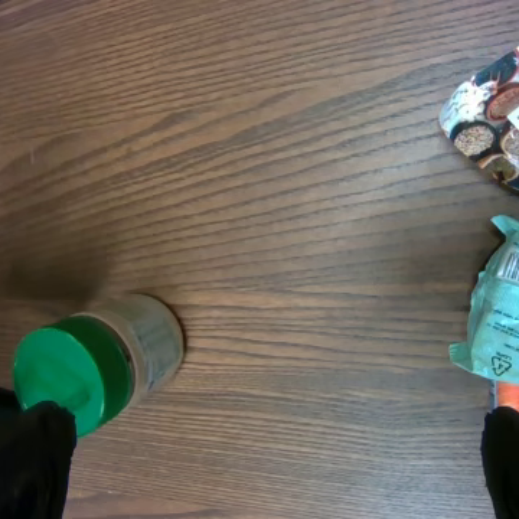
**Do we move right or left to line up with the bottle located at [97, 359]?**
Left

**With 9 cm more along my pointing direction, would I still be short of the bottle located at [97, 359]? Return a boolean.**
True

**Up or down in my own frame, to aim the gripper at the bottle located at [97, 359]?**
Down

